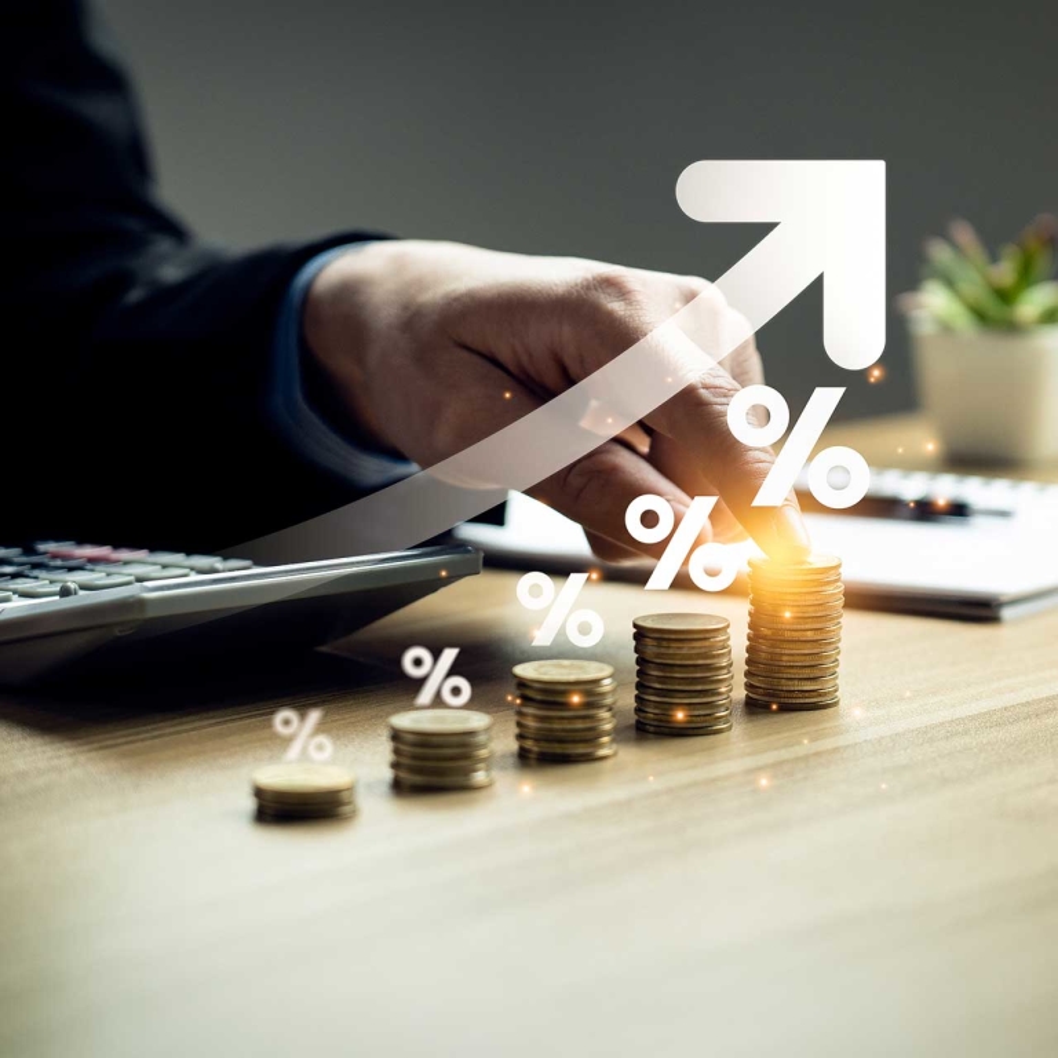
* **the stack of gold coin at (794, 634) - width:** 2 centimeters
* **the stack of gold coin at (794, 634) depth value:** 52 centimeters
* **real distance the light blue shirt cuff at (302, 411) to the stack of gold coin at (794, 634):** 21 centimeters
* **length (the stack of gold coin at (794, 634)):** 3 centimeters
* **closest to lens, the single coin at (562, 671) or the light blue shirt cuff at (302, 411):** the single coin
